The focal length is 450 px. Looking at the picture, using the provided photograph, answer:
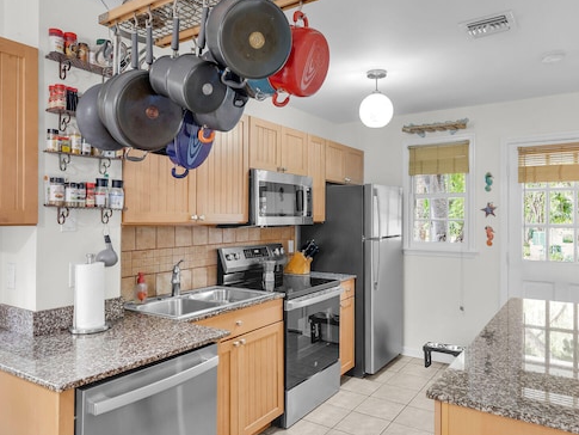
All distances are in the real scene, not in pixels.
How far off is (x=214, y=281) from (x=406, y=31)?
7.01ft

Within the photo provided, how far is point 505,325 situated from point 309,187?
6.73 feet

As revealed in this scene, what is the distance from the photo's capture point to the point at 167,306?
287 cm

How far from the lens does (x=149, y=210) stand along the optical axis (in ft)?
8.28

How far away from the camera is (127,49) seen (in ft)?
5.13

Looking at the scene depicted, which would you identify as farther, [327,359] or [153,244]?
[327,359]

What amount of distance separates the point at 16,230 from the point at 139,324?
2.41 ft

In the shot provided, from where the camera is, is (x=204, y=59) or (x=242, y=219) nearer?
(x=204, y=59)

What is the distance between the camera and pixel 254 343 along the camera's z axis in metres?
2.80

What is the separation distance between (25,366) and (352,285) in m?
2.77

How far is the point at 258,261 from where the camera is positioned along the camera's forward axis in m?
3.68

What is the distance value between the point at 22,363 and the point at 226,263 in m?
1.77

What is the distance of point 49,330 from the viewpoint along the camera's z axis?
2.12 metres

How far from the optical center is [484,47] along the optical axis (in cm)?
279

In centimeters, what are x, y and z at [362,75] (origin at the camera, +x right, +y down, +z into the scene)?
(55, -106, 334)

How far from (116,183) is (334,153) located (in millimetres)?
2420

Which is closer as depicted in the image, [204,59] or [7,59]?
[204,59]

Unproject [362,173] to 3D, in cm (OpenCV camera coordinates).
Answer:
(79, -47, 482)

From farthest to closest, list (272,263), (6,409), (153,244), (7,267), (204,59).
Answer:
1. (272,263)
2. (153,244)
3. (7,267)
4. (6,409)
5. (204,59)

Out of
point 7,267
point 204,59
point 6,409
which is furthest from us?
point 7,267

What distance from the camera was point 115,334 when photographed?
2.10 m

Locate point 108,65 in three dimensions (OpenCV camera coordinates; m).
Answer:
(-0.89, -0.75, 2.23)

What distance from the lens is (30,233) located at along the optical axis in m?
2.11
